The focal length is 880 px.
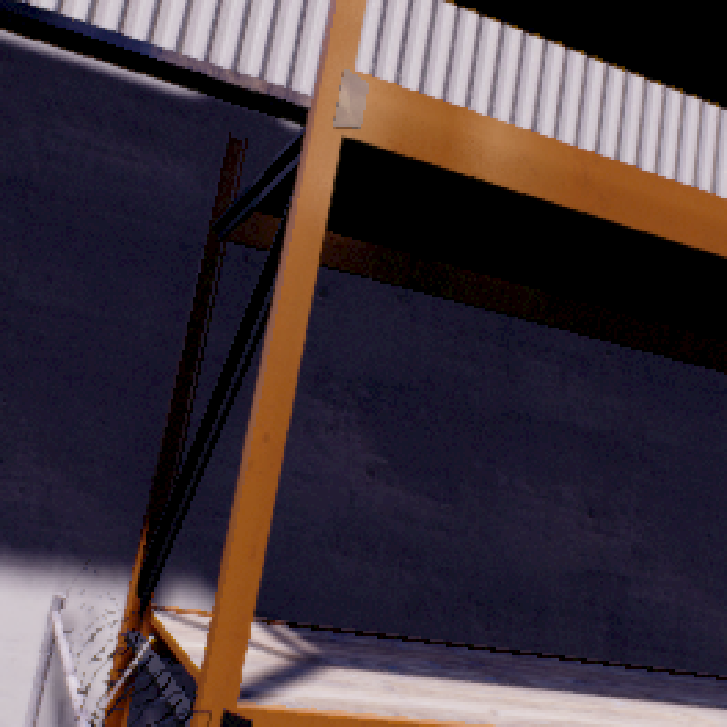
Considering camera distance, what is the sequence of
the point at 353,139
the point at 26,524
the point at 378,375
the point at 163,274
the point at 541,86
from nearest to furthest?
the point at 353,139, the point at 26,524, the point at 163,274, the point at 378,375, the point at 541,86

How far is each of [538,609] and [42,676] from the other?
2846mm

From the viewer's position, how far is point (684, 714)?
168 inches

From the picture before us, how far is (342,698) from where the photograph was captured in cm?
332

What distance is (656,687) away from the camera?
4969 mm

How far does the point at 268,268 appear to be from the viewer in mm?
3398

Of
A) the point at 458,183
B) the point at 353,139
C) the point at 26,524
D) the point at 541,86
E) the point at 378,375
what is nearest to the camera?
the point at 353,139

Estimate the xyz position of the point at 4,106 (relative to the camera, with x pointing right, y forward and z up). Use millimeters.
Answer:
(-1894, 4522, 1363)

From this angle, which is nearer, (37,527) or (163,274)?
(37,527)

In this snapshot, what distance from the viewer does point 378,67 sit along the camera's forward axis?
17.6ft

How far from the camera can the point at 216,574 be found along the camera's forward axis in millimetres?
4763

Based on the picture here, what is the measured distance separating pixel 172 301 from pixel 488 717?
8.62 feet

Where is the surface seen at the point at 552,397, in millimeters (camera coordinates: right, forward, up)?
(1190, 5631, -203)

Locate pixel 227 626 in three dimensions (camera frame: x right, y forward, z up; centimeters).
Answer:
(-43, 284, -82)

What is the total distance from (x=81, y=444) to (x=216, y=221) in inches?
53.5

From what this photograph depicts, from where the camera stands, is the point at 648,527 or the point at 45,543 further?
the point at 648,527

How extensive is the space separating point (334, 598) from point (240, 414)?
116cm

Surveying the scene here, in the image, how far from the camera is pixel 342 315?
16.9 ft

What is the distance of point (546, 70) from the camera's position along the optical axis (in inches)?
229

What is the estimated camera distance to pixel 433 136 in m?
3.26

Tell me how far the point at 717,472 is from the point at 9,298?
4.62 m

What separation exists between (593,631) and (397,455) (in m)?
1.71
